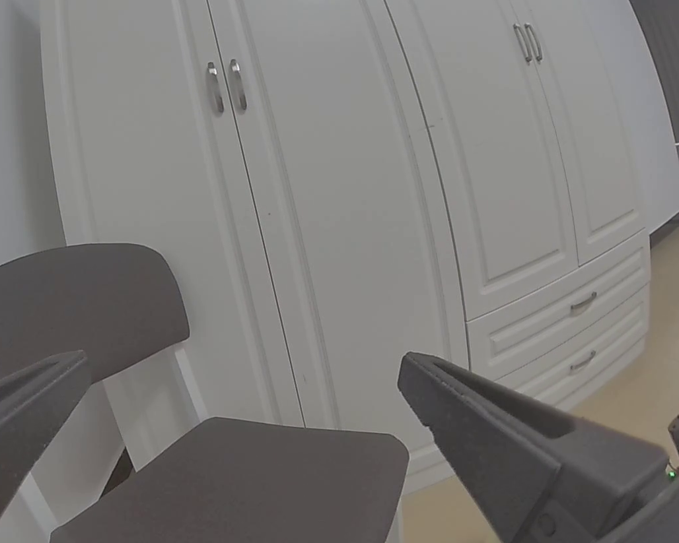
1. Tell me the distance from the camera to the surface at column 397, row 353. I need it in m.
0.767 m
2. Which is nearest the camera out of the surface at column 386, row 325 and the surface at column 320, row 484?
the surface at column 320, row 484
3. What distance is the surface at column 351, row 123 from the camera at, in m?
0.659 m
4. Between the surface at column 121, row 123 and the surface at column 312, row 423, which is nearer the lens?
the surface at column 121, row 123
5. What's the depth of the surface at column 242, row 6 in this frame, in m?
0.553 m
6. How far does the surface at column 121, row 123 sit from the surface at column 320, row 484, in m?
0.696 m
